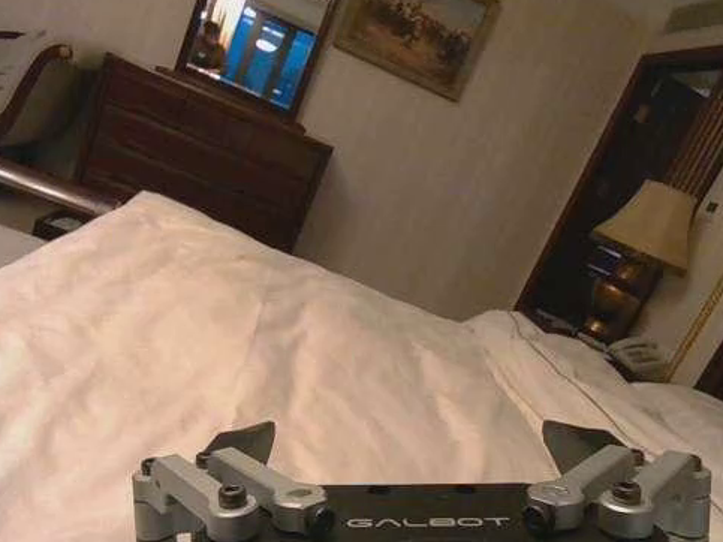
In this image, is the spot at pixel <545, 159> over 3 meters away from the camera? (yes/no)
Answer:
yes
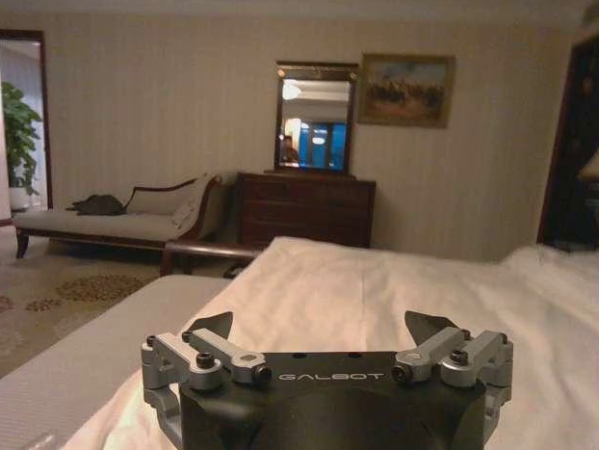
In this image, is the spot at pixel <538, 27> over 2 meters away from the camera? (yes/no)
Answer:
yes
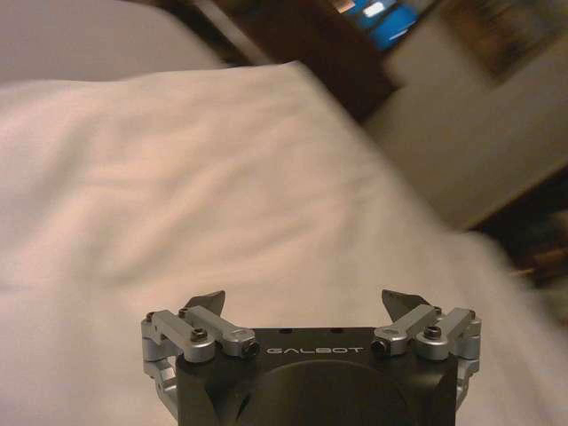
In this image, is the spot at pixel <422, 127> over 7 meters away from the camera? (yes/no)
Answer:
no
